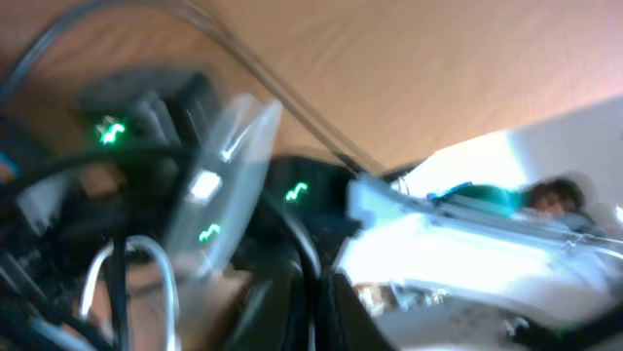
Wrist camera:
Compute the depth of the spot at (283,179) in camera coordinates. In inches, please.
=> 8.2
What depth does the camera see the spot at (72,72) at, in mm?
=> 373
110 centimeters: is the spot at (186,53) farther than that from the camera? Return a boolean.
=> false
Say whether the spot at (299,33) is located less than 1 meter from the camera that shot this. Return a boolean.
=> true
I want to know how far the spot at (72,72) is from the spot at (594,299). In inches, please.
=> 21.4
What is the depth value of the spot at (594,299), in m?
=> 0.209
